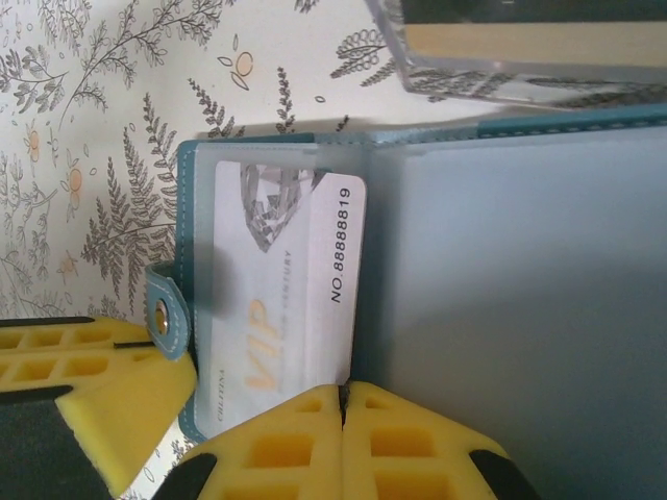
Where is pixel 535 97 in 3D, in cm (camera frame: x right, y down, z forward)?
(3.8, -2.9, 7.7)

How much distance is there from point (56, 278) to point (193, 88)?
0.477 ft

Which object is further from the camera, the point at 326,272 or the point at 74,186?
the point at 74,186

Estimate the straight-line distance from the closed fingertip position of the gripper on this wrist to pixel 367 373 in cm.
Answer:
1.0

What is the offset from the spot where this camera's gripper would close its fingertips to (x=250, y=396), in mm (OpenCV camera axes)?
(-26, 6, 23)

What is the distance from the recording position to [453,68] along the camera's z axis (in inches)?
3.23

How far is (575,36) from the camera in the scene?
0.205ft

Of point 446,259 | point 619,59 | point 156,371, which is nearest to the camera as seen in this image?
point 619,59

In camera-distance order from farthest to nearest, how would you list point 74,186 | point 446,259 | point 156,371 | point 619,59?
point 74,186
point 156,371
point 446,259
point 619,59

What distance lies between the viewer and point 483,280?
0.08 m

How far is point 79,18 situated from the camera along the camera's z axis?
187 millimetres

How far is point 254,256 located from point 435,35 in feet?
0.22

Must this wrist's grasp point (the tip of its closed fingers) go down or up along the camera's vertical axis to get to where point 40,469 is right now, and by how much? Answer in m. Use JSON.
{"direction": "down", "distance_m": 0.018}

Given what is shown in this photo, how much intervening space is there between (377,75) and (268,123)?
3.7 centimetres

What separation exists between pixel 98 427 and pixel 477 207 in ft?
0.35

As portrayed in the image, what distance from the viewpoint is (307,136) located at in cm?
11.0

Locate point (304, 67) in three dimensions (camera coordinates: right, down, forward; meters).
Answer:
(-0.009, -0.050, 0.110)

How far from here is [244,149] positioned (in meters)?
0.11

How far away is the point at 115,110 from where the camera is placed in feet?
0.56

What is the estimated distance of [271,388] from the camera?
11.0 cm

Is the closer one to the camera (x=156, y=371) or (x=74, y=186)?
(x=156, y=371)

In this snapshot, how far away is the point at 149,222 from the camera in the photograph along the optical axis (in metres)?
0.16

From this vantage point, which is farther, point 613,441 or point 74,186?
point 74,186

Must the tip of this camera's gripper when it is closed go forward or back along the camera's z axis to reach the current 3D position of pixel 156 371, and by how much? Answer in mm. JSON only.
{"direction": "forward", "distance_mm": 26}

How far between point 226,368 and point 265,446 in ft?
0.18

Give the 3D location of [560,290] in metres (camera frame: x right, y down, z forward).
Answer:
(0.040, 0.007, 0.073)

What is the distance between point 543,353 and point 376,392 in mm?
33
